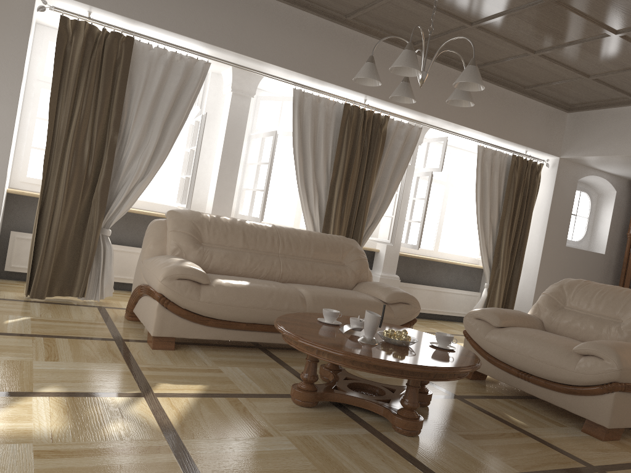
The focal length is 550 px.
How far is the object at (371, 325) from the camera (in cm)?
289.3
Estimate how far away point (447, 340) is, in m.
3.079
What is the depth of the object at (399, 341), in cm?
299.3
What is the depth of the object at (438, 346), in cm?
311.9
